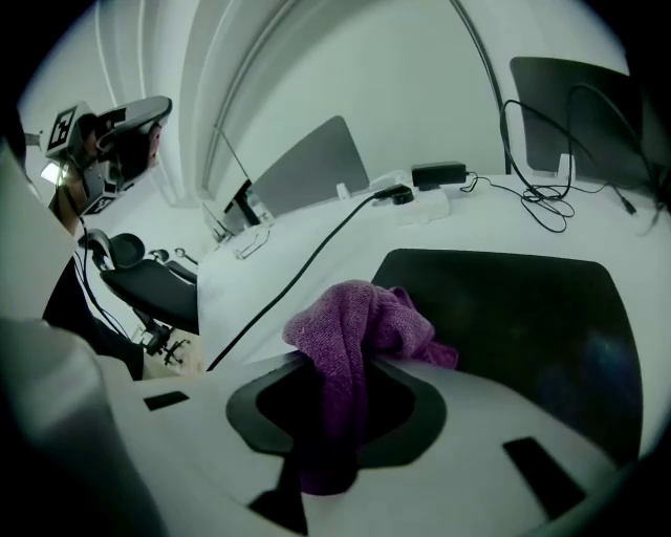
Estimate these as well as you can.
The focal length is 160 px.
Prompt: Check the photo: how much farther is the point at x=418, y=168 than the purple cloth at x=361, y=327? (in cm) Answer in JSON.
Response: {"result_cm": 12.6}

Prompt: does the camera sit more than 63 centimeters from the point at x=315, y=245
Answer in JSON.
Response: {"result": false}

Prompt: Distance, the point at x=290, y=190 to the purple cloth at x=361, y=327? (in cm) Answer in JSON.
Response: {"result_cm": 73.6}

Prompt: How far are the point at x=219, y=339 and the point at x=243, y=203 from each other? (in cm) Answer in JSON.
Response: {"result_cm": 201.8}

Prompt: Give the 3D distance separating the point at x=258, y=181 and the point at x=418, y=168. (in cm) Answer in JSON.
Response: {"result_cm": 83.5}

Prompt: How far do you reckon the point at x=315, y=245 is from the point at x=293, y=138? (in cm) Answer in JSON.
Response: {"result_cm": 84.7}

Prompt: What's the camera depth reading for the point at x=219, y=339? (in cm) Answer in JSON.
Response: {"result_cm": 22.2}

